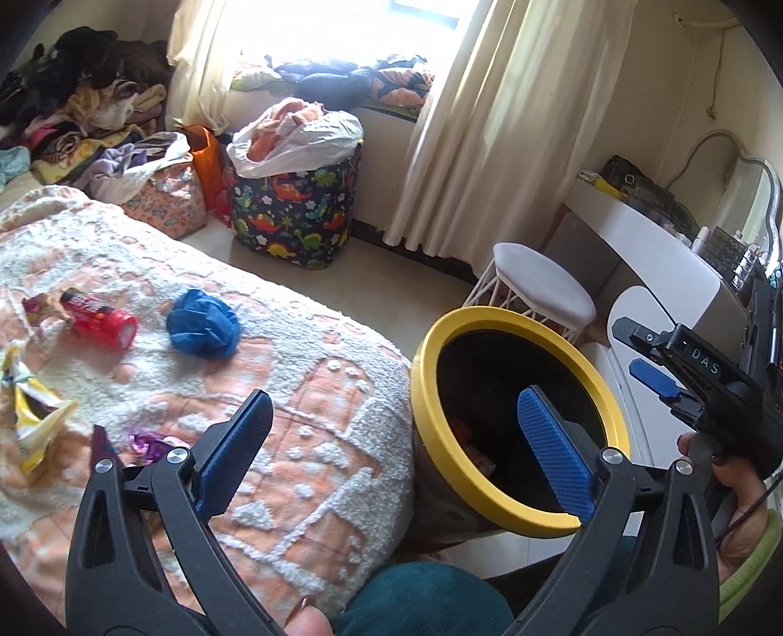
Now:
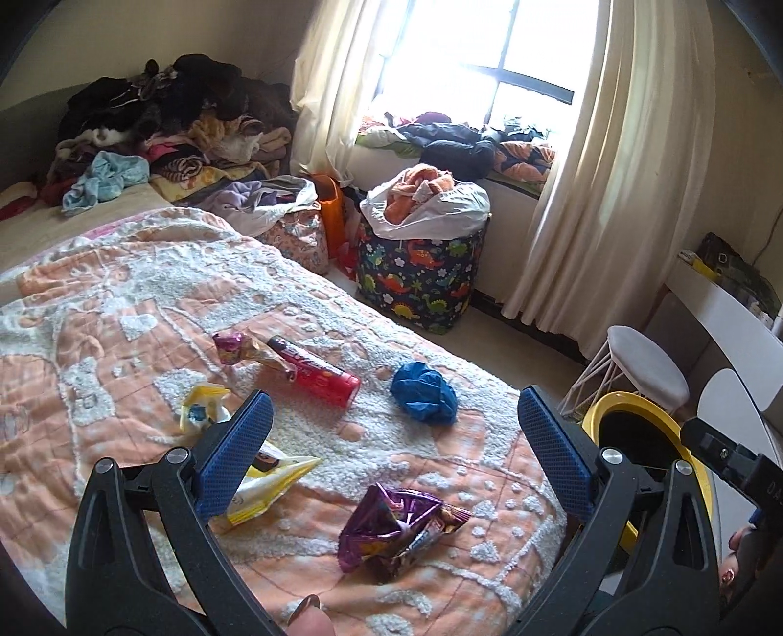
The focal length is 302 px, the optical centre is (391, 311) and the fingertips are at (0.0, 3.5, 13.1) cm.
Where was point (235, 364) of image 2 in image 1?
[42, 324]
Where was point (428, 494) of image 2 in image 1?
[174, 439]
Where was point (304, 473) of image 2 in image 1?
[65, 419]
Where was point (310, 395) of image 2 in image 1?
[94, 341]
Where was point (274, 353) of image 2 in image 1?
[59, 305]
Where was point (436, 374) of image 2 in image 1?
[209, 300]
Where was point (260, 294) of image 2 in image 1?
[78, 253]
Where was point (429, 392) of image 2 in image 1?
[196, 320]
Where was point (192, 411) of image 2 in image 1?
[5, 374]
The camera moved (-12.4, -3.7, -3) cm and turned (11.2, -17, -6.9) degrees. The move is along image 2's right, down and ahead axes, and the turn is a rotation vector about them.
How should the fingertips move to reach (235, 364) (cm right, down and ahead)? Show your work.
Match in image 1: (42, 324)
Lens distortion: too large to triangulate
Estimated depth: about 24.4 cm
Right of the camera: about -14.0 cm
Down from the camera: about 4.8 cm
Offset = (right, down, depth) - fingertips = (-14.0, 4.8, 24.4) - (0.0, 3.5, 13.1) = (-14.0, 1.3, 11.3) cm
Is that point where the fingertips would close? no
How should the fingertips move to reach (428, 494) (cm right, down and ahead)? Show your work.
Match in image 1: (174, 439)
Lens distortion: too large to triangulate
Estimated depth: about 18.3 cm
Right of the camera: about 2.6 cm
Down from the camera: about 12.9 cm
Offset = (right, down, depth) - fingertips = (2.6, 12.9, 18.3) - (0.0, 3.5, 13.1) = (2.6, 9.4, 5.2) cm
Is that point where the fingertips would close? no
